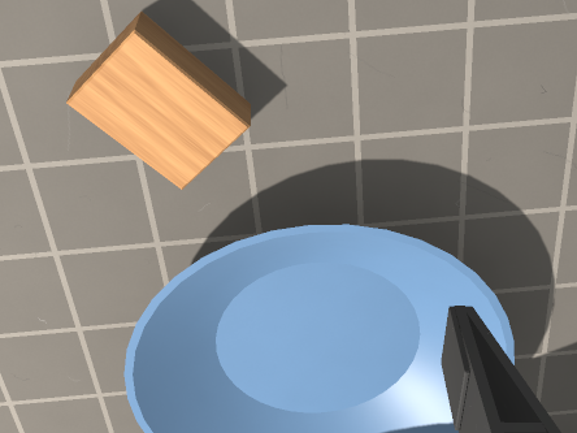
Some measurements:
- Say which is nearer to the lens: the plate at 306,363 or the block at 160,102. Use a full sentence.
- In the comparison between the plate at 306,363 and the block at 160,102, the closer to the camera is the block.
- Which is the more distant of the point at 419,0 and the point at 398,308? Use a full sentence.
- Of the point at 419,0 and the point at 398,308, the more distant from the viewpoint is the point at 398,308.
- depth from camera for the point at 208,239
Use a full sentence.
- In camera coordinates, the point at 208,239 has a depth of 0.284 metres.
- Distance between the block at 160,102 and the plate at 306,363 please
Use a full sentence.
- The plate at 306,363 lies at a distance from the block at 160,102 of about 0.130 metres.
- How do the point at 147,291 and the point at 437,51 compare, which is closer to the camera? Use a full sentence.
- Checking the point at 147,291 against the point at 437,51, the one with less depth is the point at 437,51.
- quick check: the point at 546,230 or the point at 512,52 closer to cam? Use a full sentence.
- Of the point at 546,230 and the point at 512,52, nearest the camera position is the point at 512,52.
